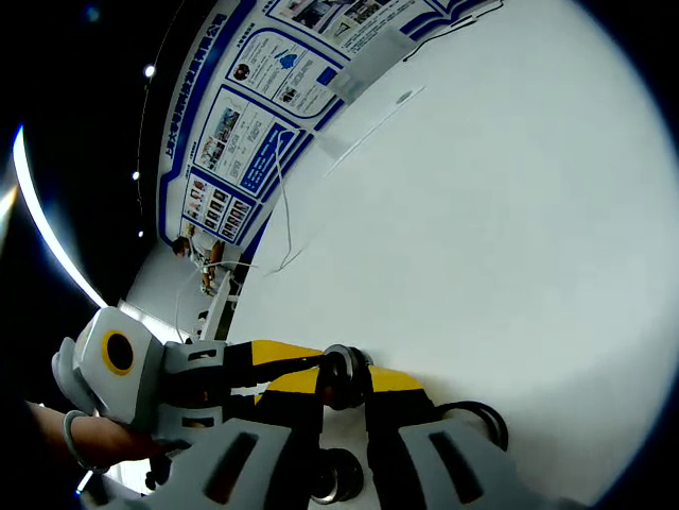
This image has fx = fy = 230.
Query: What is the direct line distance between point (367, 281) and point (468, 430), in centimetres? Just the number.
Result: 13.9
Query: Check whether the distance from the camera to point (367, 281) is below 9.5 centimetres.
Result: nope
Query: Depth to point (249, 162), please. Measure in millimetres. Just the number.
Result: 2261
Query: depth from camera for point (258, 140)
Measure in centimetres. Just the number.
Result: 204.4
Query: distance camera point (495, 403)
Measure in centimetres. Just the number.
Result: 6.4
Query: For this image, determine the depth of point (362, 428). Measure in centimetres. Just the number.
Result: 11.1
